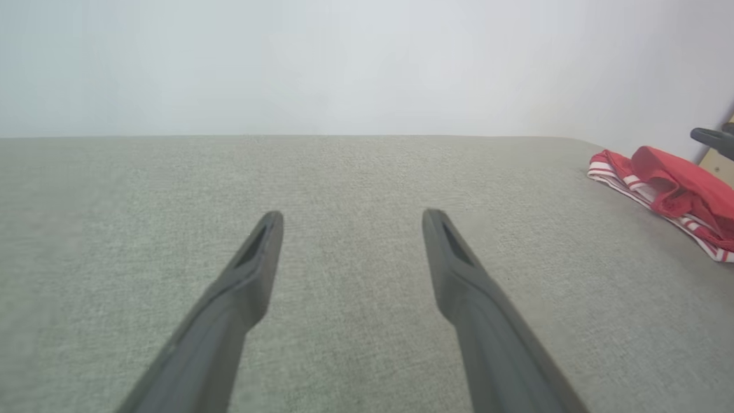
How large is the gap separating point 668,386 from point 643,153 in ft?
0.919

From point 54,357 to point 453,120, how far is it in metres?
0.645

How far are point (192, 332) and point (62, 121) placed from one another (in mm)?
523

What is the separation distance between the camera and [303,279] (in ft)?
0.621

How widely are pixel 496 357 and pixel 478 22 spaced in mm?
625

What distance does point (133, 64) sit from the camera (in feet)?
1.358

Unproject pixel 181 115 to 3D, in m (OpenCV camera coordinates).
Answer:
(-0.263, -0.129, 0.468)

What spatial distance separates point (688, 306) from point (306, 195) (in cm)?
29.0

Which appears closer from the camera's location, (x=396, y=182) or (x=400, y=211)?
(x=400, y=211)

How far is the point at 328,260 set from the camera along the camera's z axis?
205 millimetres

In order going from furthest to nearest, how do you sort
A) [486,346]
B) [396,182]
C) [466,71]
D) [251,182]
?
1. [466,71]
2. [396,182]
3. [251,182]
4. [486,346]

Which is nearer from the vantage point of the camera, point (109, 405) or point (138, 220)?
point (109, 405)

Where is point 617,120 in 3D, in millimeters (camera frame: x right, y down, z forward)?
(602, -208, 828)

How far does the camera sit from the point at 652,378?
0.616 feet

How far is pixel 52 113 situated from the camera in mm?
404

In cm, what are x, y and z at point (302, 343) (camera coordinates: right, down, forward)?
(-3.0, 6.5, 15.9)

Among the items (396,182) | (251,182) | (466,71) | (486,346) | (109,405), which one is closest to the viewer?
(486,346)

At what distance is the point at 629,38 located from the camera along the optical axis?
69.9 cm

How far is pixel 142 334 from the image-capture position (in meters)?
0.145

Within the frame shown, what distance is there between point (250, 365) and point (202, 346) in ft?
0.319

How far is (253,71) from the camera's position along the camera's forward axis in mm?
477

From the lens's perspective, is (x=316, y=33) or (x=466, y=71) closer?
(x=316, y=33)

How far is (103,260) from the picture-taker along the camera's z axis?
17.3 centimetres
